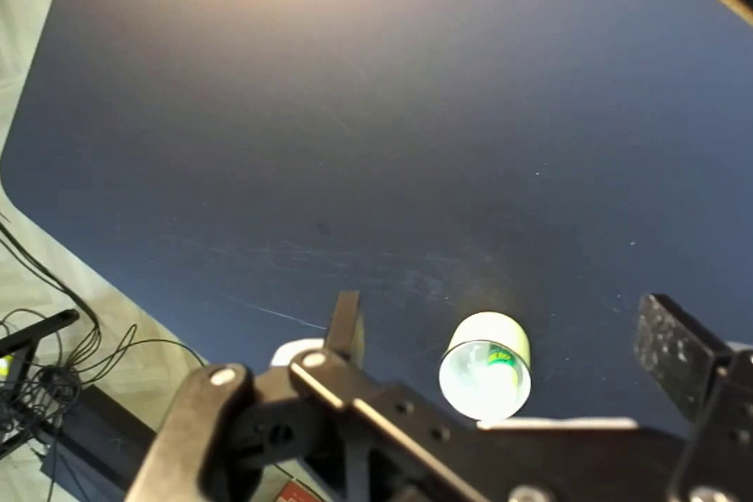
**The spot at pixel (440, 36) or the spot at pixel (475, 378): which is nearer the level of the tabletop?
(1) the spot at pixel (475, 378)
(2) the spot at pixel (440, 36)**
2

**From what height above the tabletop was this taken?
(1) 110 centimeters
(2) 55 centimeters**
2

